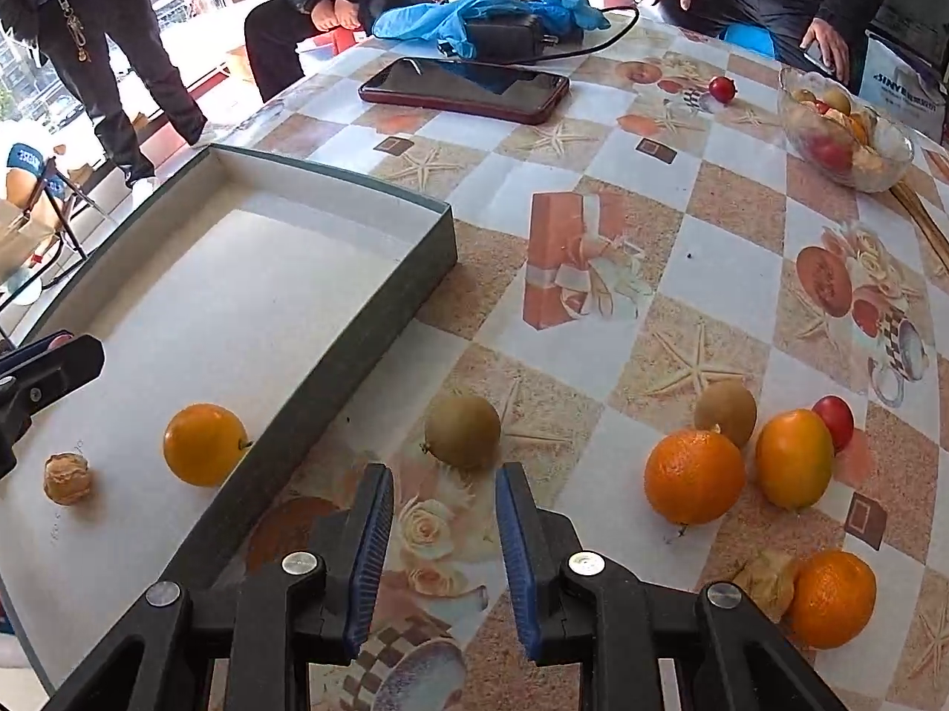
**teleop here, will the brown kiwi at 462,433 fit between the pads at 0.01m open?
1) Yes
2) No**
2

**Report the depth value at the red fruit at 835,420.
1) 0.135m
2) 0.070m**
1

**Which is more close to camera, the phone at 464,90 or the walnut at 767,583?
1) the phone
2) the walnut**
2

